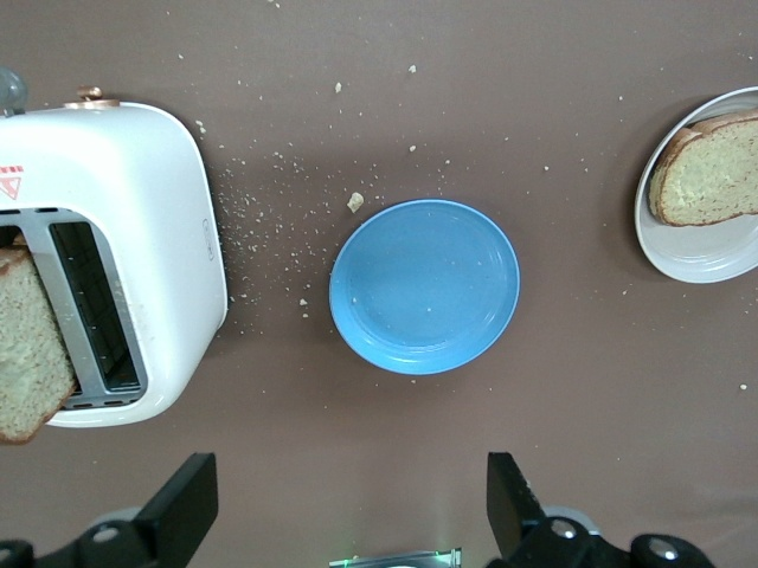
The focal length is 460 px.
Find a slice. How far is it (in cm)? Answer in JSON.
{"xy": [704, 184], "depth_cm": 44.8}
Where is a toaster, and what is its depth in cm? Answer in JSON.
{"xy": [107, 195], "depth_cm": 27.7}
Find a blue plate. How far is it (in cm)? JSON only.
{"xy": [424, 283], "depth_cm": 49.0}
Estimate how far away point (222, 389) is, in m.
0.529
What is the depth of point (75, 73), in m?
0.387
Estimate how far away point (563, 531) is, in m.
0.101
